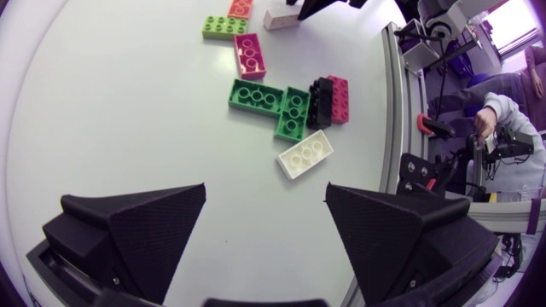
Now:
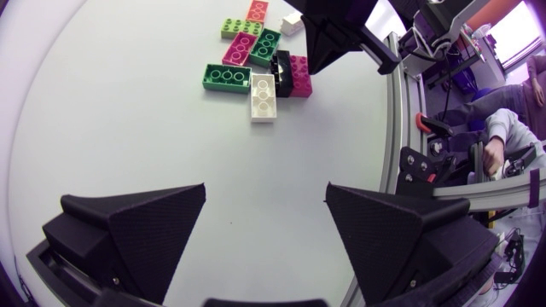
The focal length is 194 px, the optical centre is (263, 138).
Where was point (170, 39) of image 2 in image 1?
[148, 45]
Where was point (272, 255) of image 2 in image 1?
[269, 268]
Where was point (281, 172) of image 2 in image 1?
[275, 188]
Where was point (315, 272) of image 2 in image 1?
[313, 280]
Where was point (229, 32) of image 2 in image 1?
[211, 33]
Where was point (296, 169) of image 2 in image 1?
[290, 183]
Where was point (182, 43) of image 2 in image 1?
[160, 48]
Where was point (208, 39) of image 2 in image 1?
[189, 42]
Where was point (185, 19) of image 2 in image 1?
[163, 19]
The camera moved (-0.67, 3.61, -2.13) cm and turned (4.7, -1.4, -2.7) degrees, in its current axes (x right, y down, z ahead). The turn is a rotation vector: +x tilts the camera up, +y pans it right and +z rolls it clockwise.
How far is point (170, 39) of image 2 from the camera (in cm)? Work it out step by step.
Same point in image 1: (148, 45)
Lens distortion: too large to triangulate
Estimated depth ≈ 27.4 cm
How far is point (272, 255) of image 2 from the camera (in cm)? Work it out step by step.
Same point in image 1: (269, 268)
Lens distortion: too large to triangulate
Estimated depth ≈ 22.1 cm
